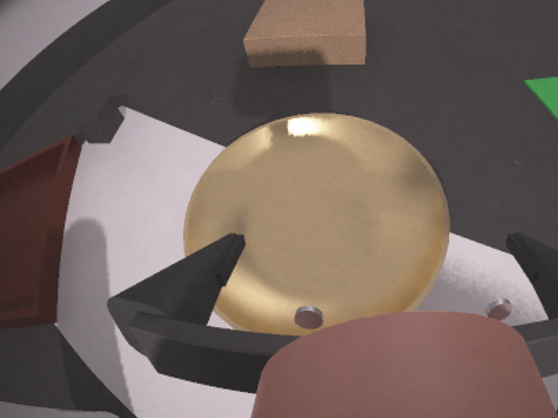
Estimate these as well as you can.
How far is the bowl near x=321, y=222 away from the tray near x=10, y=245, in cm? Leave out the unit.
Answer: 31
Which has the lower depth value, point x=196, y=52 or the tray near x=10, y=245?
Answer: tray near x=10, y=245
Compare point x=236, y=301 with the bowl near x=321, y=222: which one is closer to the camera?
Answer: point x=236, y=301
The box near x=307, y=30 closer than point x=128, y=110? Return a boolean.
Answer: true
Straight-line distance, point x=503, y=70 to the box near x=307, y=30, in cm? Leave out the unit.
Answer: 21
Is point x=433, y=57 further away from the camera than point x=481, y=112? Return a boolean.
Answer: true
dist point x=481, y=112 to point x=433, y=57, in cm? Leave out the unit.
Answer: 9
